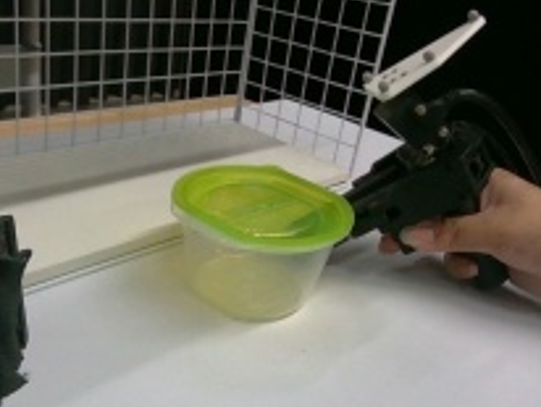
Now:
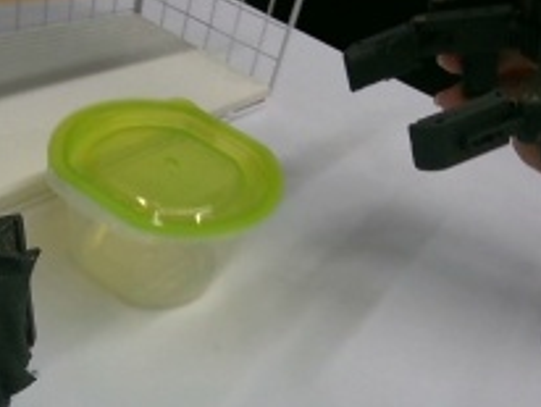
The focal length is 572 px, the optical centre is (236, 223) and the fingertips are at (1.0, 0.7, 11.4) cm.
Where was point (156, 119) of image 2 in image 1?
[253, 178]
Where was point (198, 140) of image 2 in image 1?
[286, 193]
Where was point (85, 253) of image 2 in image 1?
[197, 280]
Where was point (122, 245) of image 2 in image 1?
[227, 270]
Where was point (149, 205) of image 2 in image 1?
[248, 230]
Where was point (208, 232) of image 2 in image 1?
[294, 245]
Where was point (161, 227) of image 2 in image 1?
[256, 239]
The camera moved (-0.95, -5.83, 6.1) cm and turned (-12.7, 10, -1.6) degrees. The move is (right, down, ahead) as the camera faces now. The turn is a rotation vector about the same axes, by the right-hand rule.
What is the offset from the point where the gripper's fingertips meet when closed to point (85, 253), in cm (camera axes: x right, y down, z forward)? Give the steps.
Same point in image 1: (197, 280)
Lens distortion: small
Without the rotation = (197, 280) rotated by (12.7, -10, 1.6) degrees = (94, 150)
Shift in y = 150 − 253 = -103 px
Pixels from centre = 150 − 223 = -73 px
Depth = (focal length × move down − pixels from centre × move ahead) ÷ shift = (572 × (-5.83) − (-73) × 6.1) ÷ (-103) = (-3334.76 − (-445.3)) ÷ (-103) = -2889.46 ÷ (-103) = 28.1 cm
Right of the camera = (x − centre x) × depth ÷ focal length = (85 − 236) × 28.1 ÷ 572 = -7.4 cm
Down from the camera = (y − centre y) × depth ÷ focal length = (253 − 223) × 28.1 ÷ 572 = 1.5 cm
From the fingertips = (right, down, depth) − fingertips = (-7.4, 1.5, 28.1) − (1.0, 0.7, 11.4) = (-8.4, 0.8, 16.7) cm
Is that point where the fingertips would close? no
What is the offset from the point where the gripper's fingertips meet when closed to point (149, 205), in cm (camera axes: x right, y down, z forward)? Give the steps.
Same point in image 1: (248, 230)
Lens distortion: small
Without the rotation = (248, 230) rotated by (12.7, -10, 1.6) degrees = (148, 99)
Shift in y = 99 − 205 = -106 px
Pixels from centre = 99 − 223 = -124 px
Depth = (focal length × move down − pixels from centre × move ahead) ÷ shift = (572 × (-5.83) − (-124) × 6.1) ÷ (-106) = (-3334.76 − (-756.4)) ÷ (-106) = -2578.36 ÷ (-106) = 24.3 cm
Right of the camera = (x − centre x) × depth ÷ focal length = (149 − 236) × 24.3 ÷ 572 = -3.7 cm
Down from the camera = (y − centre y) × depth ÷ focal length = (205 − 223) × 24.3 ÷ 572 = -0.8 cm
From the fingertips = (right, down, depth) − fingertips = (-3.7, -0.8, 24.3) − (1.0, 0.7, 11.4) = (-4.7, -1.5, 12.9) cm
Is that point where the fingertips would close? no
